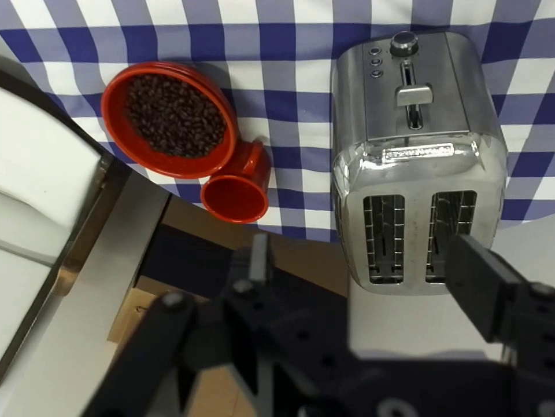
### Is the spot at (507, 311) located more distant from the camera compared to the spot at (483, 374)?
yes

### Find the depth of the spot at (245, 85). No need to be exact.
21 in

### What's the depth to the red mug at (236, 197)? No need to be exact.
23 in

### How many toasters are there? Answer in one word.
One

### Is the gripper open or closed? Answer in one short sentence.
The gripper is open.

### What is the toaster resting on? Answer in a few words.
a blue and white checkered cloth

